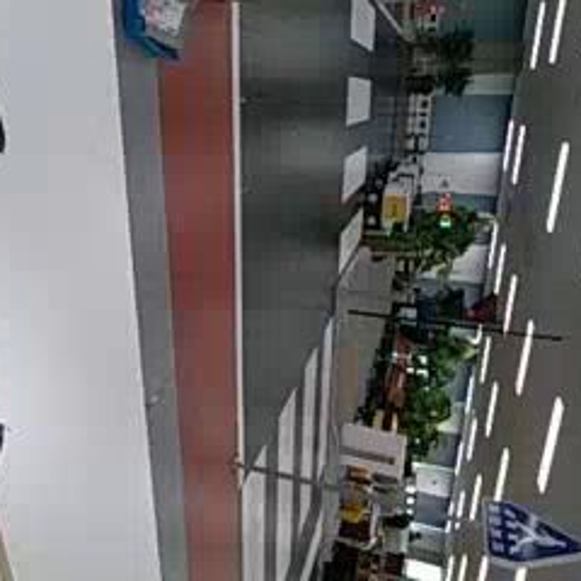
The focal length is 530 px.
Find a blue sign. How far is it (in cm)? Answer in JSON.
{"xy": [528, 545], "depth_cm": 278.4}
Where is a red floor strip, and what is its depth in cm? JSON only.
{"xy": [197, 78], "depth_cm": 247.2}
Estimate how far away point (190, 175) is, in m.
2.503
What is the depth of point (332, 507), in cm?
796.4
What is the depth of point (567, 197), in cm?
689.4
